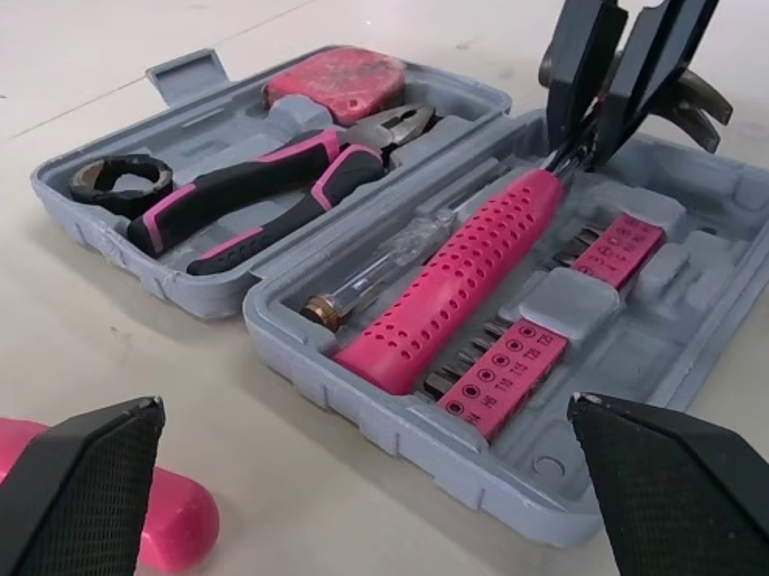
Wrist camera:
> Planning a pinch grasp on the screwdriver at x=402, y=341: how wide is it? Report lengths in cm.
2.1
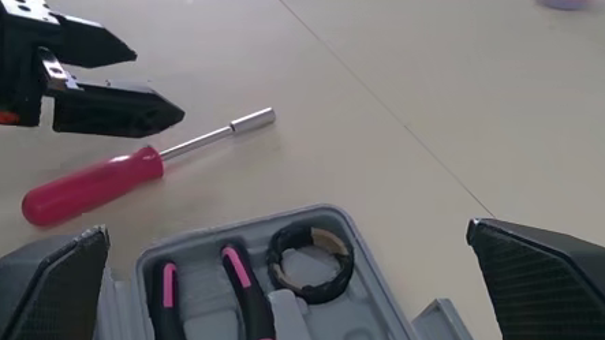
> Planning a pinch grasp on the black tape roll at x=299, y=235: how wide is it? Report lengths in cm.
4.5
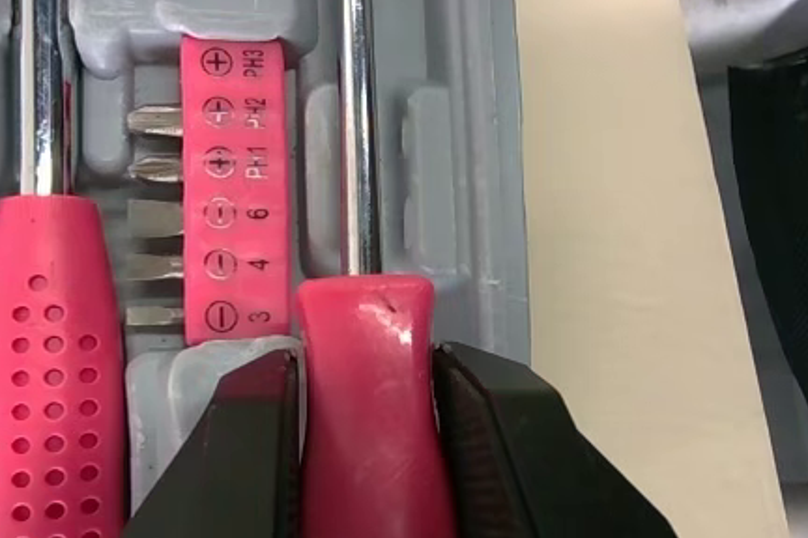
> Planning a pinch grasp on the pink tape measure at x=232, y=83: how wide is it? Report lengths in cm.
1.6
